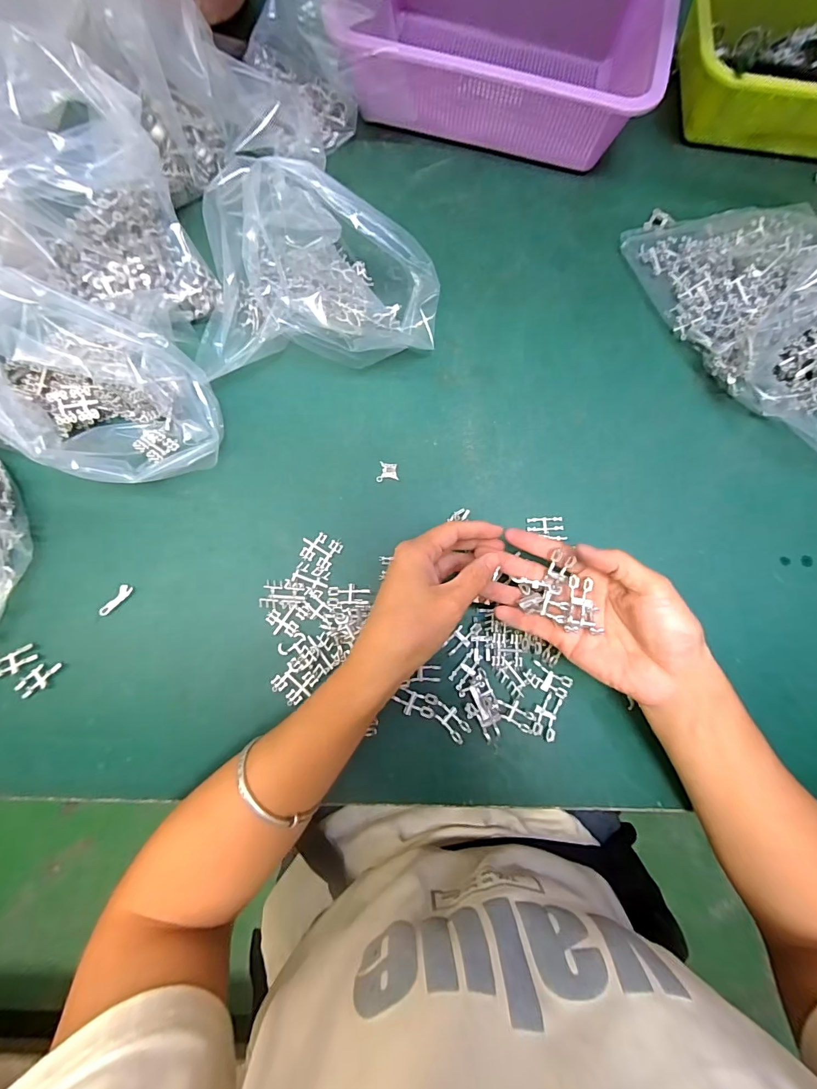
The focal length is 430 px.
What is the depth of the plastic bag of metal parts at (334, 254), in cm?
34.6
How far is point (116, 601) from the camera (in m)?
0.32
